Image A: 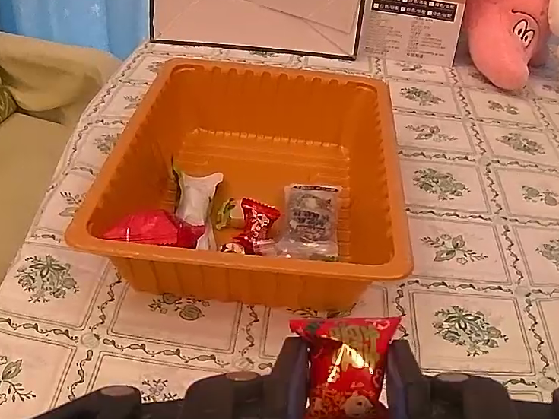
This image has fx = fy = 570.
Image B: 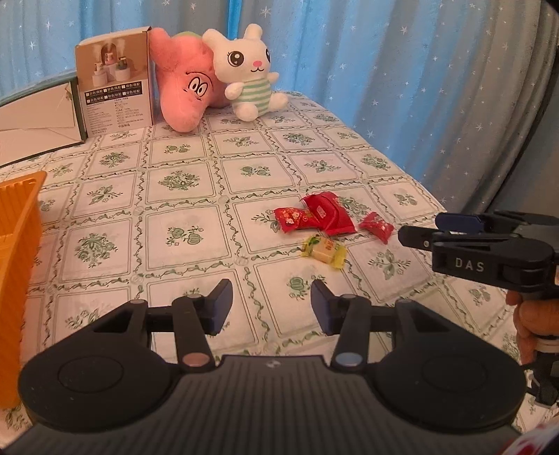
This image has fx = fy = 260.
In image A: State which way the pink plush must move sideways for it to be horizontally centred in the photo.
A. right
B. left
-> B. left
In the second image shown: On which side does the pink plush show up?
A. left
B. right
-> A. left
